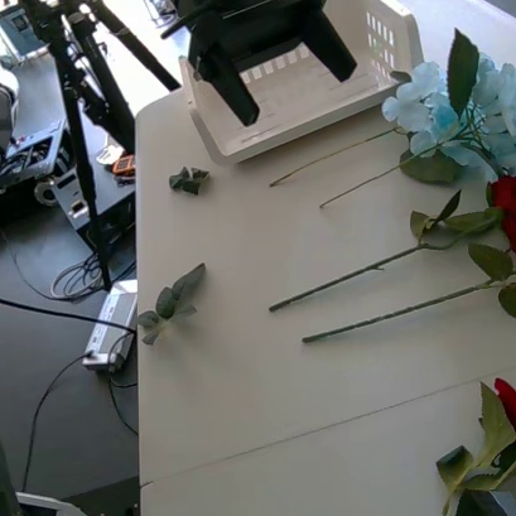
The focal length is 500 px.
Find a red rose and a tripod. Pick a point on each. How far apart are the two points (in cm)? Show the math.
Red rose: at (512, 197), depth ≈ 50.9 cm
Tripod: at (111, 110), depth ≈ 120.1 cm
Gap in the image plane ≈ 64.3 cm
Depth gap = 120.1 − 50.9 = 69.2 cm
Total distance = √(gap in the image plane² + depth gap²) = √(64.3² + 69.2²) = 94.5 cm
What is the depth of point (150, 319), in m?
0.66
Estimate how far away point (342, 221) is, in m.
0.67
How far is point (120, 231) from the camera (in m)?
2.03
